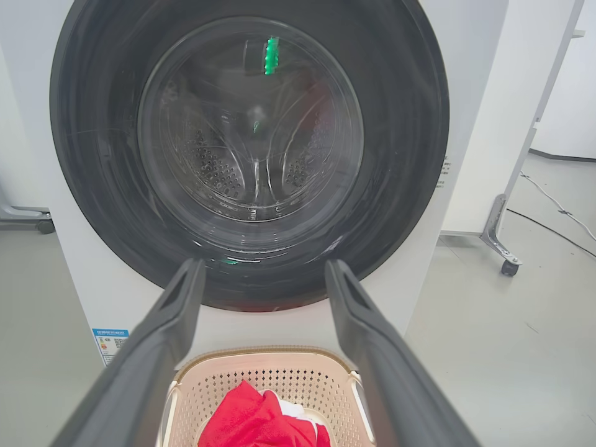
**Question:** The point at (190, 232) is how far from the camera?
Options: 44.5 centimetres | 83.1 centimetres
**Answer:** 44.5 centimetres

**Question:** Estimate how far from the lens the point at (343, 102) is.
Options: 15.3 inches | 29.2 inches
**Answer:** 15.3 inches

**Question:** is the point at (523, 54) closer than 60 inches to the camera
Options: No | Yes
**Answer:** Yes

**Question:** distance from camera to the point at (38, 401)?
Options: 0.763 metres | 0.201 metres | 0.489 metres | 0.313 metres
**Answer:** 0.489 metres

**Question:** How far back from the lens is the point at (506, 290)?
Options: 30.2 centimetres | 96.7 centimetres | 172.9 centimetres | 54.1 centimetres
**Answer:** 96.7 centimetres

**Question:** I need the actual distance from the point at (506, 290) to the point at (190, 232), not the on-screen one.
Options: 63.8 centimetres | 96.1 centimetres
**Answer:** 96.1 centimetres

